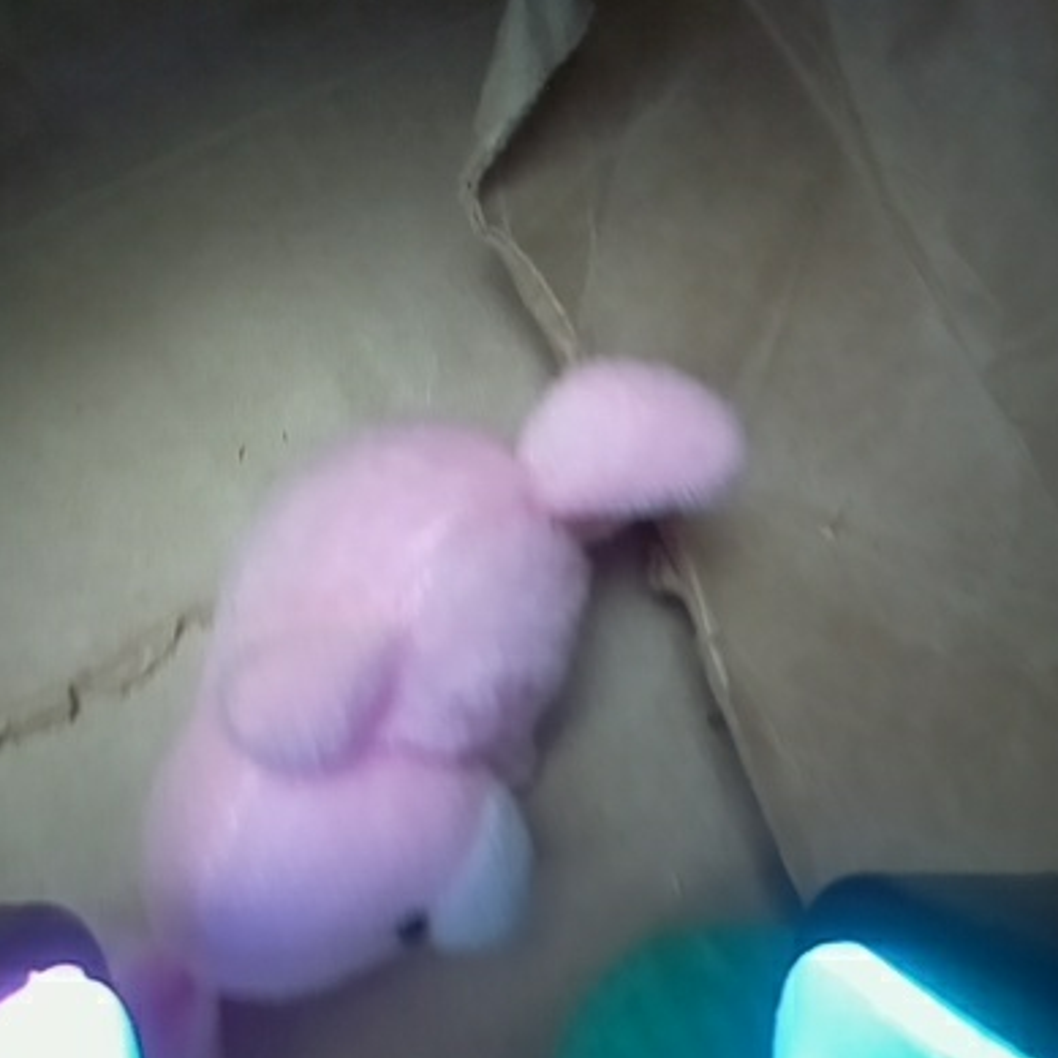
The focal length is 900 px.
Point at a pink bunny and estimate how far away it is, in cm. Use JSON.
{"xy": [333, 811], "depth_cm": 8.3}
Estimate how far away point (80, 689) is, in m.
0.117
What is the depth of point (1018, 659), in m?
0.111
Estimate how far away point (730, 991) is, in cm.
8.9
